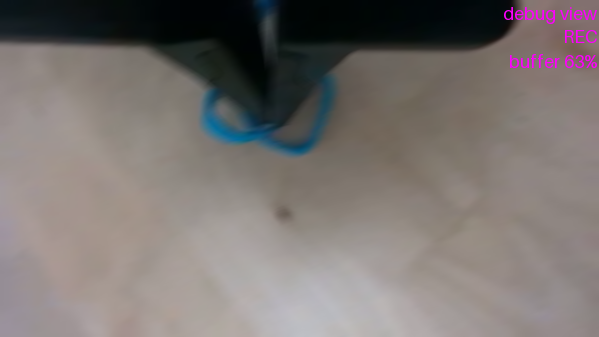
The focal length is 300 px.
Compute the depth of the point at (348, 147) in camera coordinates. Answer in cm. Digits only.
11.6
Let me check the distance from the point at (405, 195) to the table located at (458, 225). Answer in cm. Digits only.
2.1
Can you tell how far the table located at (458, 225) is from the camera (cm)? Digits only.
10.9
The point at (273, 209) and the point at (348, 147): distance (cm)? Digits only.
3.7
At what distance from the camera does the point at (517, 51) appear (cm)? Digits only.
11.9
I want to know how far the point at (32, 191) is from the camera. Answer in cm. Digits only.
12.0
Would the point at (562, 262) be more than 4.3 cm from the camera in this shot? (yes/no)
Yes
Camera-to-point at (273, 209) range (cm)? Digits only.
11.3
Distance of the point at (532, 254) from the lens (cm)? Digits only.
10.5
